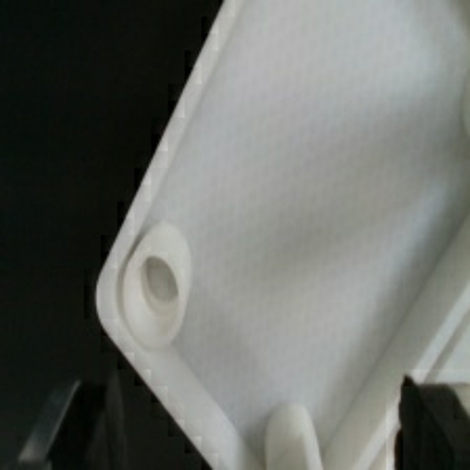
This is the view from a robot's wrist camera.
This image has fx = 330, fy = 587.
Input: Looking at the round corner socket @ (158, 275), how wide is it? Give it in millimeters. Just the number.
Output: 35
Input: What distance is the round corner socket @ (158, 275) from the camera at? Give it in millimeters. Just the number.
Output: 198
